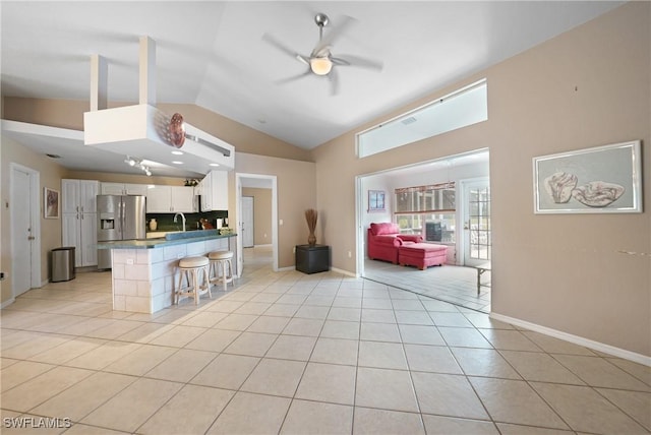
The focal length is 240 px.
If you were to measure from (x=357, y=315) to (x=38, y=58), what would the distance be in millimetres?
5133

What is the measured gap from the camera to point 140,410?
1539mm

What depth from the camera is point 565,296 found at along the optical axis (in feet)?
7.64

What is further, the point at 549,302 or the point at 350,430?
the point at 549,302

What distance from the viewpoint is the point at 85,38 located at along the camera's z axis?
109 inches

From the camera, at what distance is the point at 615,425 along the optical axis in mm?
1390

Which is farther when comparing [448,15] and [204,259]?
[204,259]

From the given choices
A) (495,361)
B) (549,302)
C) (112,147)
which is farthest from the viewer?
(112,147)

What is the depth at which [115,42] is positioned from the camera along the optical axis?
2.87 metres

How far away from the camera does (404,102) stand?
370cm

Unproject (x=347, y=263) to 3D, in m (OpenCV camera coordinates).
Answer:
(0.45, 0.95, 5.05)

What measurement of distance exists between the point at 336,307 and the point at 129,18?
158 inches

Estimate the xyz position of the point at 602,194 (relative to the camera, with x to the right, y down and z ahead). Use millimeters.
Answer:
(2380, -197, 2104)

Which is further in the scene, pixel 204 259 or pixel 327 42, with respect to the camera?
pixel 204 259

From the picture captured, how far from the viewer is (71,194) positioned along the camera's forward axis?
5312 mm

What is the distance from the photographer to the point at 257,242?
30.1 ft

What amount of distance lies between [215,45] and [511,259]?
4.43 m

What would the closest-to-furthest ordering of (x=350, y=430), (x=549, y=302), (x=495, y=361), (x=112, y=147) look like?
(x=350, y=430) → (x=495, y=361) → (x=549, y=302) → (x=112, y=147)

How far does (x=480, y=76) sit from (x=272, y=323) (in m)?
3.75

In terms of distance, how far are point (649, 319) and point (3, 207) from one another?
7206 mm

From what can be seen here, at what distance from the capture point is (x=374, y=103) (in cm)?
383

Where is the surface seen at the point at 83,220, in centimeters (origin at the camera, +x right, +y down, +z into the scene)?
(-539, 6, 546)

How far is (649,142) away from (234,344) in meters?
3.85
